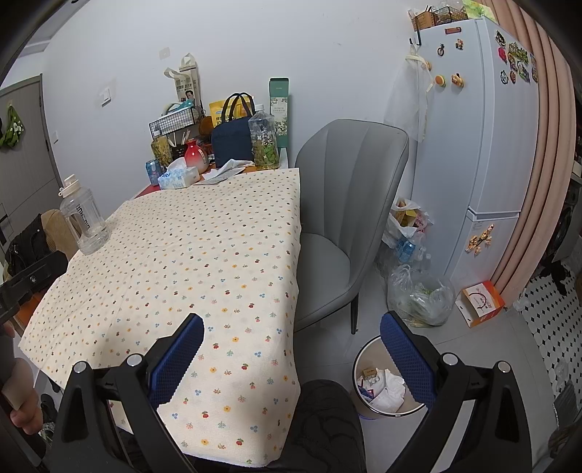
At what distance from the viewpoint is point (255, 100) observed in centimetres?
92.7

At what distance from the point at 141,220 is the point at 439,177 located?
1264mm

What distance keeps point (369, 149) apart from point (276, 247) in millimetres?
476

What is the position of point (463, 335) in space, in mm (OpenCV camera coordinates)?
(911, 453, 856)

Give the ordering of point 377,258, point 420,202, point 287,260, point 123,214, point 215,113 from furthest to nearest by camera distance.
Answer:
point 377,258, point 420,202, point 215,113, point 123,214, point 287,260

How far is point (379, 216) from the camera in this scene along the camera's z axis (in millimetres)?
536

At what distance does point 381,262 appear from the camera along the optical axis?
1.290 metres

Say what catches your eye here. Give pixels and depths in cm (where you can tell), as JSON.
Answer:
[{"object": "tissue", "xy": [235, 165], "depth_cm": 77.5}, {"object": "fridge", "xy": [469, 127]}]

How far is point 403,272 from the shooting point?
0.974 m

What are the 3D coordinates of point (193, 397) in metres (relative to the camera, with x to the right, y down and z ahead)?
(-0.107, 0.163, 0.190)

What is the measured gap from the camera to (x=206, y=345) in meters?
0.245

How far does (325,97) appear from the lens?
3.007 feet

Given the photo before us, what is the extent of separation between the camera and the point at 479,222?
0.708 m

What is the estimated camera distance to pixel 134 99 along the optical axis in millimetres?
821

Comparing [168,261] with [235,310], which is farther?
[168,261]

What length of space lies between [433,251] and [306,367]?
901 mm

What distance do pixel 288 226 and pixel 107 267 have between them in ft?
1.439

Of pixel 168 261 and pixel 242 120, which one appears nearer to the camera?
pixel 168 261
